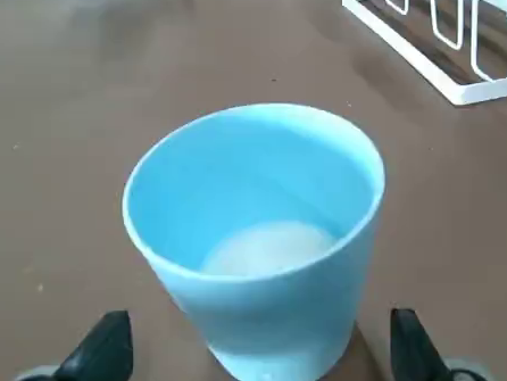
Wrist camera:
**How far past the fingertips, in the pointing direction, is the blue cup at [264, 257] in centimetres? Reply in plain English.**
1.5 cm along the approach axis.

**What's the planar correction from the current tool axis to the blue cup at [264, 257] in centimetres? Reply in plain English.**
Slide 0.1 cm left and 1.5 cm up.

